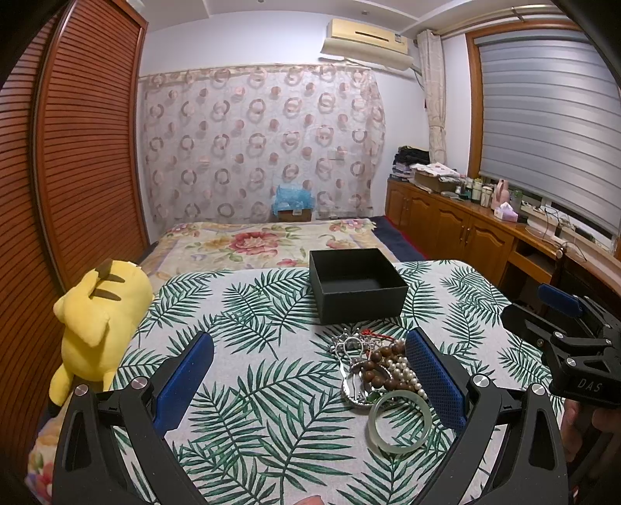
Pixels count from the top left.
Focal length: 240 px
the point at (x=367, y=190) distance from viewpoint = 225 centimeters.
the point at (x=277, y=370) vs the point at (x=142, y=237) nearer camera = The point at (x=277, y=370).
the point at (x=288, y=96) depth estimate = 174 centimeters.
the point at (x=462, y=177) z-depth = 157 centimeters.
